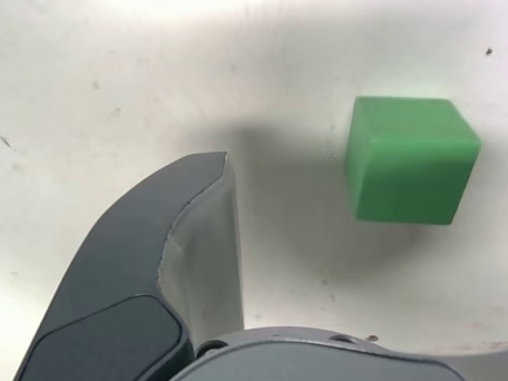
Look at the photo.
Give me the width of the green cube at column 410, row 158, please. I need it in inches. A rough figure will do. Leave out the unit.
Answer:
2
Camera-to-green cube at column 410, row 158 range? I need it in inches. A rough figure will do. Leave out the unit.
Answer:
6
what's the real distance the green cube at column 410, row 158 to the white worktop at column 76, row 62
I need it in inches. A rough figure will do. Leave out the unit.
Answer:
6
